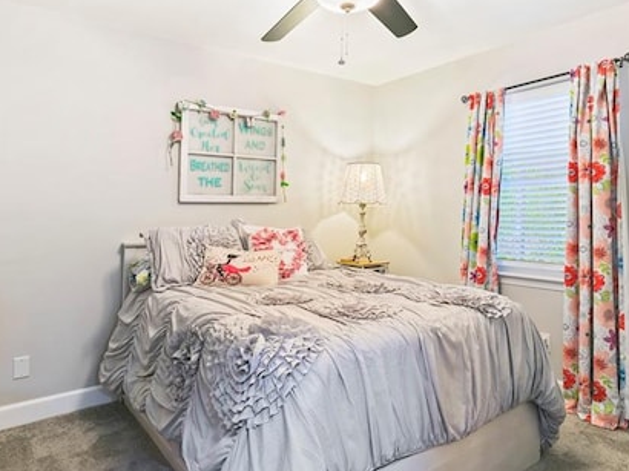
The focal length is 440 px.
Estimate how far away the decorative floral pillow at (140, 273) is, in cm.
262.1
